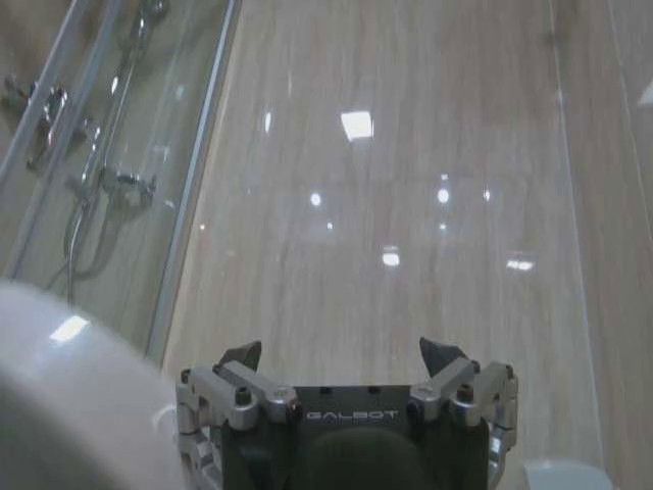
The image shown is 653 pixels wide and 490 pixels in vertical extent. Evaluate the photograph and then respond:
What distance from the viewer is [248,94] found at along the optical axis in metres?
1.023

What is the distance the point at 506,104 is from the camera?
0.758 m

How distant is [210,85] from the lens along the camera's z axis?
3.612 feet

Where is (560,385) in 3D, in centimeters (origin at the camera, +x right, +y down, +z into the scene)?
(40.5, 17.2, 56.9)

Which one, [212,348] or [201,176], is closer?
[212,348]

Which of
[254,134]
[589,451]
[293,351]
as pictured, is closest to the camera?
[589,451]

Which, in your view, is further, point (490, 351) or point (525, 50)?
point (525, 50)

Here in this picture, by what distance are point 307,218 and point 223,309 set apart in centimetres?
26.6

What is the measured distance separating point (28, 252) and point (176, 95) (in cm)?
53.8

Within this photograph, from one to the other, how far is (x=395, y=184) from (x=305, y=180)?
9.19 inches

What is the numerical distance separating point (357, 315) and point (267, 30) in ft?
2.648

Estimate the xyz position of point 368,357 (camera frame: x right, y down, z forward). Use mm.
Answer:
(82, 160, 679)

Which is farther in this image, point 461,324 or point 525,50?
point 525,50

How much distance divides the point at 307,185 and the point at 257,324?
0.291m

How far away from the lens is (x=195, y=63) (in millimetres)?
1103

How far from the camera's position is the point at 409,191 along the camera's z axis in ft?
2.511

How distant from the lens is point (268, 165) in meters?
0.910

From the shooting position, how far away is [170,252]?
0.915 meters

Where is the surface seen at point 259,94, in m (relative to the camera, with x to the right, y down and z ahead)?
(-0.213, -0.367, 1.008)

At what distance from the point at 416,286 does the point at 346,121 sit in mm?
392

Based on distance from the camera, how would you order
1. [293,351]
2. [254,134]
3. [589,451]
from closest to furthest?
[589,451] → [293,351] → [254,134]

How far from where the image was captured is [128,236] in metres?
0.875

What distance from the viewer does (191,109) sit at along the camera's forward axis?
1.051 meters
